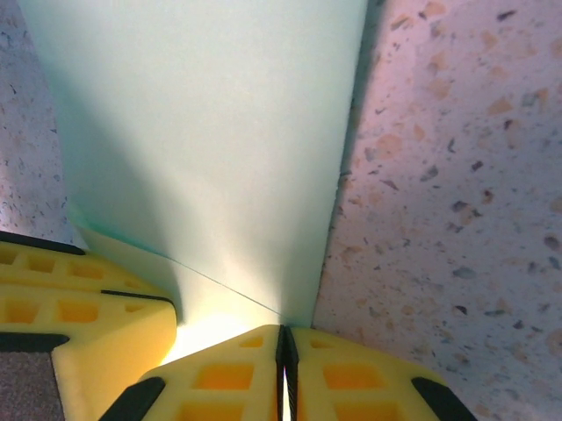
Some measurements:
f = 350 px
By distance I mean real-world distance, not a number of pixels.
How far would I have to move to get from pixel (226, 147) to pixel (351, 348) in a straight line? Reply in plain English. Roughly 5.3 centimeters in a straight line.
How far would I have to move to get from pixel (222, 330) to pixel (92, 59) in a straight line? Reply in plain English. Roughly 8.5 centimeters in a straight line.
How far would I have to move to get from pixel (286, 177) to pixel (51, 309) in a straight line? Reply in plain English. Roughly 6.5 centimeters in a straight line.
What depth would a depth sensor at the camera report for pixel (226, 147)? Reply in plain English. Close to 8.1 centimeters.
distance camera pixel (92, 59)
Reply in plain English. It's roughly 9.2 centimeters from the lens.
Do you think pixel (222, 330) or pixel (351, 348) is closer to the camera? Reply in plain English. I'd say pixel (351, 348).
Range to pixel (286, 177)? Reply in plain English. 7.6 centimeters.
